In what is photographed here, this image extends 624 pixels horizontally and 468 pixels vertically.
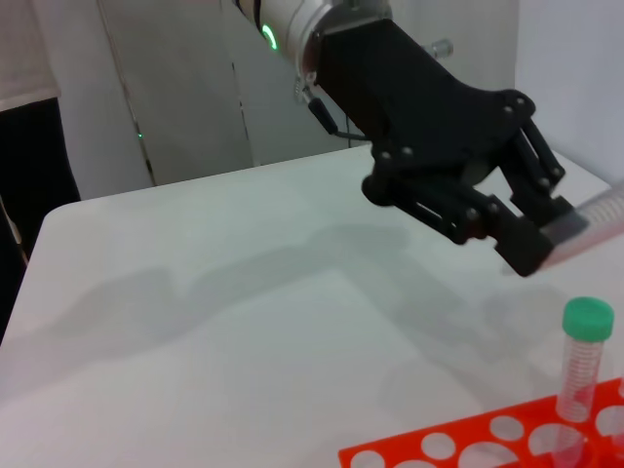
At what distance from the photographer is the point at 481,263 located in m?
0.538

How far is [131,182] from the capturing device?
1.895m

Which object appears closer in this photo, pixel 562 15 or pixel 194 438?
pixel 194 438

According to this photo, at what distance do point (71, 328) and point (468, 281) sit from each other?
34.7 centimetres

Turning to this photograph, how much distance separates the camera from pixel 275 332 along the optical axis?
1.588 ft

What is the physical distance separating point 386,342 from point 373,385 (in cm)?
4.5

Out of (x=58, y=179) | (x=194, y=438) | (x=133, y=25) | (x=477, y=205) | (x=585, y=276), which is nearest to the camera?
(x=477, y=205)

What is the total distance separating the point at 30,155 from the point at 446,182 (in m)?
0.973

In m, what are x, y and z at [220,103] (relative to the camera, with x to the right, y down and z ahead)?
(-0.306, -0.412, 1.851)

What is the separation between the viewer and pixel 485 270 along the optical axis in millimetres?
529

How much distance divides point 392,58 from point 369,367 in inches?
9.16

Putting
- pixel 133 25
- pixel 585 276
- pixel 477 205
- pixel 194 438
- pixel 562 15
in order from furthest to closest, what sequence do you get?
1. pixel 133 25
2. pixel 562 15
3. pixel 585 276
4. pixel 194 438
5. pixel 477 205

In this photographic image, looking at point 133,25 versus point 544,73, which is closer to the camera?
point 544,73

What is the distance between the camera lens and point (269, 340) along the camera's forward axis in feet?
1.563

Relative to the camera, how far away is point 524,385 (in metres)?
0.412

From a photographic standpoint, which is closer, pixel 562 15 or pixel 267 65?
pixel 562 15

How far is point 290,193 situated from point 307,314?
23.0cm

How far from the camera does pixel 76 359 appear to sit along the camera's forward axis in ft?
1.570

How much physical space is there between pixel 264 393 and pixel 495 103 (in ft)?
0.844

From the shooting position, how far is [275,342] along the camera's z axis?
473 millimetres

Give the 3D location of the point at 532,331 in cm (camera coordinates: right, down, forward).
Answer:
(16.5, 7.4, 45.8)

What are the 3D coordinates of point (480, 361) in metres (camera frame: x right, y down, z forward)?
(0.119, 0.092, 0.436)

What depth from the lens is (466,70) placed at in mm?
990
